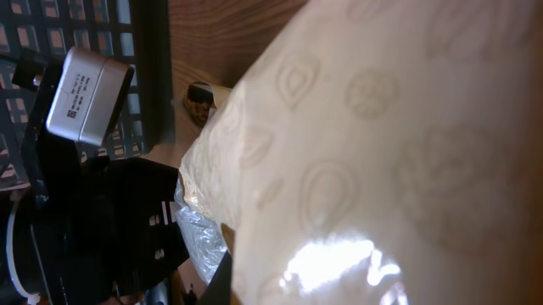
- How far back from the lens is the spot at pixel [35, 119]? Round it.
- Close to 12 centimeters.
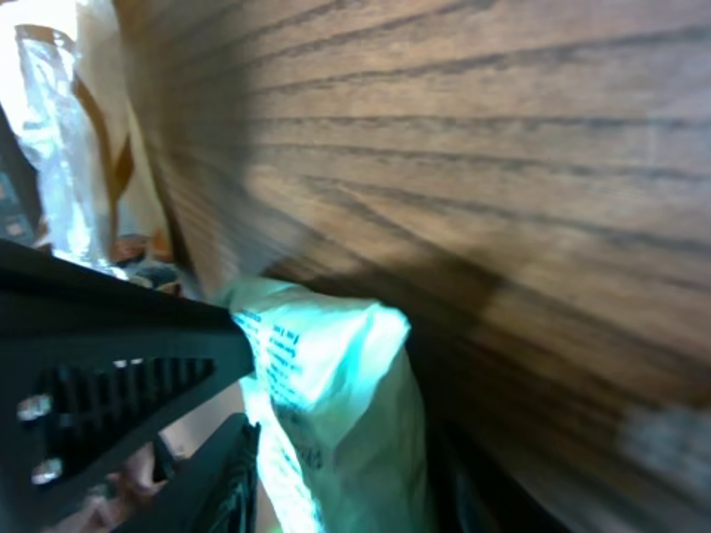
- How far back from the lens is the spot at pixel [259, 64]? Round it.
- Close to 11 centimeters.
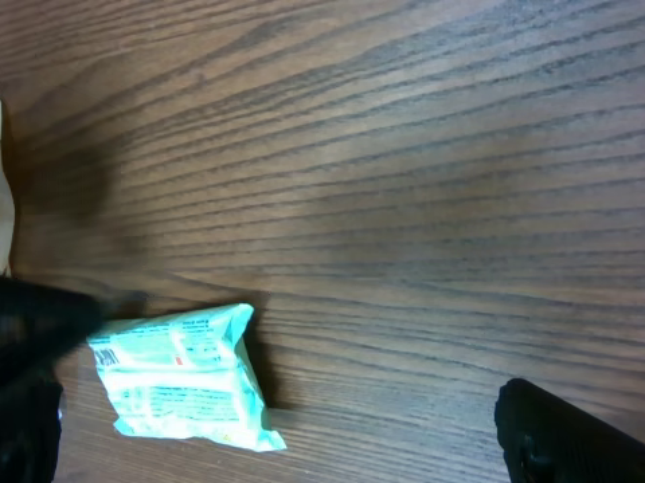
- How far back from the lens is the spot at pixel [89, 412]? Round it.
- Close to 30 centimeters.
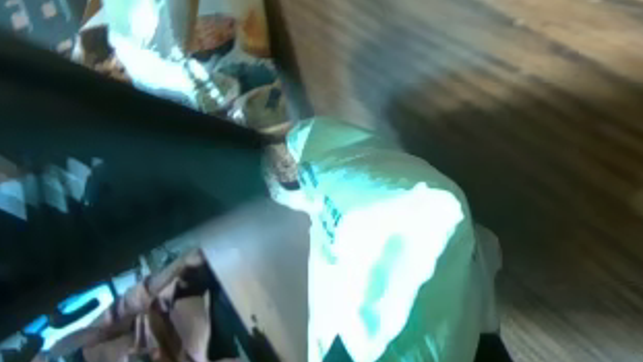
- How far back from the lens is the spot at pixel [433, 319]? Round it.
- Close to 9 centimeters.
